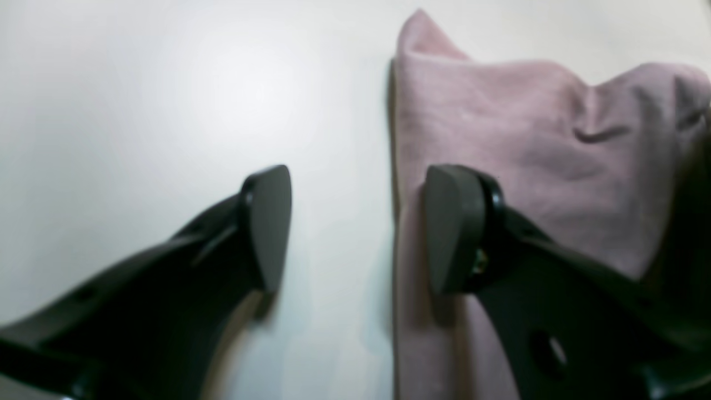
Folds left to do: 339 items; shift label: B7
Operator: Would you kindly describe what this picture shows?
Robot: Two black gripper fingers reach over a pale, smooth surface, with a piece of dusty pink fabric lying on the right side.
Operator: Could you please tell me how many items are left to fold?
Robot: 339 items
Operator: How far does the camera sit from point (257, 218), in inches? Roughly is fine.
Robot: It's about 3 inches away.
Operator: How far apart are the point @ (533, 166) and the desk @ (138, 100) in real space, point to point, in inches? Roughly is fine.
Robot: It comes to 7 inches.
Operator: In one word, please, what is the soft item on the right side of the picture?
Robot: Fabric
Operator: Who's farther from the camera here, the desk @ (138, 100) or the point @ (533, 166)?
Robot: The point @ (533, 166) is further.
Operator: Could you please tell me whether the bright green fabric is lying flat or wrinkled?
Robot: It's wrinkled, but mauve, not green.
